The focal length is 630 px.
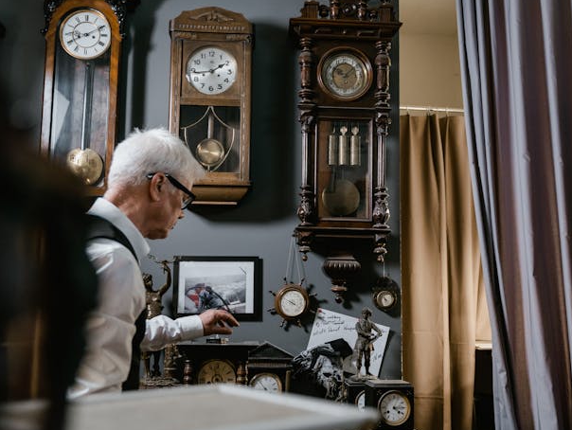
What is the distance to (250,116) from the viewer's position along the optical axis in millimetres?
3014

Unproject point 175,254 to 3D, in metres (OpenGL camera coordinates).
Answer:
(-0.53, -0.19, -3.05)

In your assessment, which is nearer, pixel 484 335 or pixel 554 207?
pixel 554 207

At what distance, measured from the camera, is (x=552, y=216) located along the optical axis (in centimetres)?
250

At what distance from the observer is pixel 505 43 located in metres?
2.81

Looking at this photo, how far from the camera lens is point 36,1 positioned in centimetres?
312

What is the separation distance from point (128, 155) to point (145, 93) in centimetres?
110

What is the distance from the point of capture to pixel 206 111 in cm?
297

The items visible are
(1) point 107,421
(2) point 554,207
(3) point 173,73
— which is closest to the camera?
(1) point 107,421

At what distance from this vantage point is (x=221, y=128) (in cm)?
296

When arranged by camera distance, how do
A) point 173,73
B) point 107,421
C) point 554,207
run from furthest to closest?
1. point 173,73
2. point 554,207
3. point 107,421

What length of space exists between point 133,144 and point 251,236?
1077 millimetres

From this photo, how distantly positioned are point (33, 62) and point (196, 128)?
2.97 ft

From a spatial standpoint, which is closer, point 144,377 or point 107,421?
point 107,421

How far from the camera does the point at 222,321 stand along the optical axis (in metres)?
2.53

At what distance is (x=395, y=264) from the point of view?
316cm

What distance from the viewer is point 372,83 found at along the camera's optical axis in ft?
9.95

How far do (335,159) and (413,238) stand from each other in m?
1.14

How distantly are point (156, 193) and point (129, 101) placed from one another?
1151mm

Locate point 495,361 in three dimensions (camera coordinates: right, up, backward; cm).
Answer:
(86, -60, -266)

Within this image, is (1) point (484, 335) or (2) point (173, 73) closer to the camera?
(2) point (173, 73)

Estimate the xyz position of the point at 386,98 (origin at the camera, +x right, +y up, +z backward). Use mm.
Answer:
(472, 544, -2974)

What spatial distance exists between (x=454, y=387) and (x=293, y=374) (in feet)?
5.10
